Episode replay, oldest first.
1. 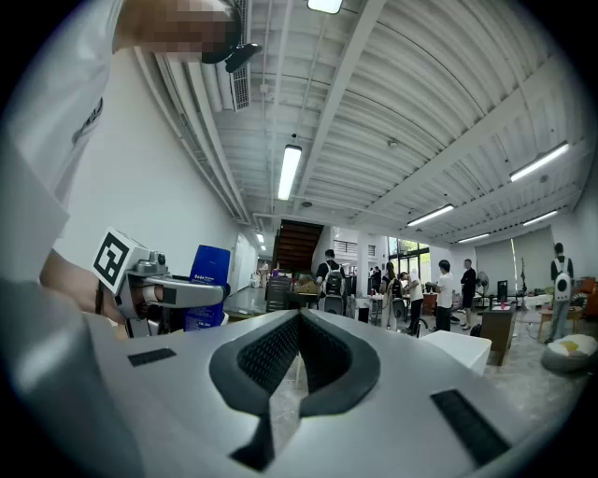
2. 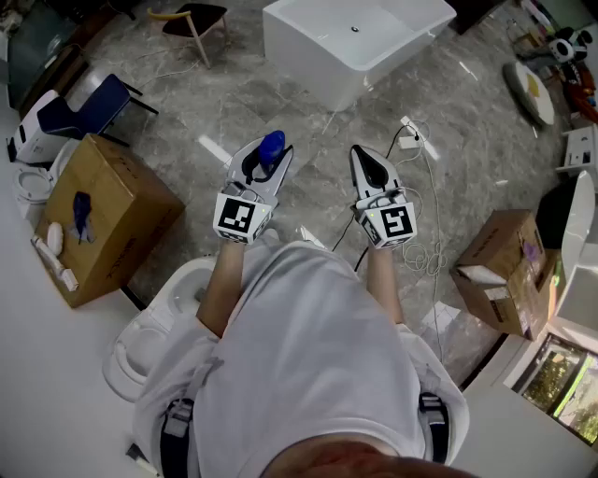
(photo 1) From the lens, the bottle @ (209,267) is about 0.6 feet away.
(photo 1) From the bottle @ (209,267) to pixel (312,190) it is 9.2 feet.
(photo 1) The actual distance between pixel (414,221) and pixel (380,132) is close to 7.7 feet.
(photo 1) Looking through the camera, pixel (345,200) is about 9.9 feet away.
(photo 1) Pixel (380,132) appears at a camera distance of 4.3 feet.
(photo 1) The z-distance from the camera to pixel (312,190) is 9.1 feet.
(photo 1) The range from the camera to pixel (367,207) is 10.1 feet.
